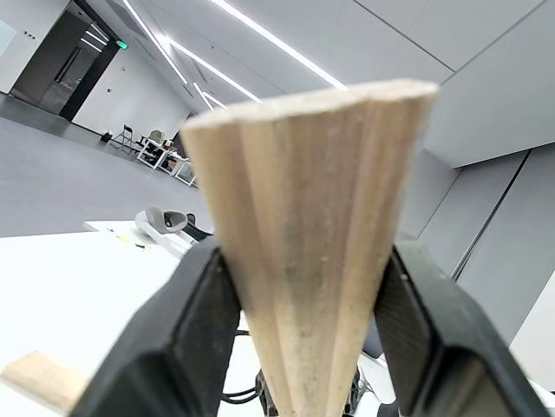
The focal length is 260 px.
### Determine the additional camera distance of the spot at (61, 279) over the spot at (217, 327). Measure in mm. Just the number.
414

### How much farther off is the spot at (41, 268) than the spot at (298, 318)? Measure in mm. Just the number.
401

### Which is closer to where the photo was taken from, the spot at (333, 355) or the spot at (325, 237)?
spot at (325, 237)

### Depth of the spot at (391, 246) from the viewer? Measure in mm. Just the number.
68

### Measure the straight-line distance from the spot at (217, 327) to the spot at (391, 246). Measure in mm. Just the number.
50

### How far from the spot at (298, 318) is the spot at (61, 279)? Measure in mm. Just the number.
598

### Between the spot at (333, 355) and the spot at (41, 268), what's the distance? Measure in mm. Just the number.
614

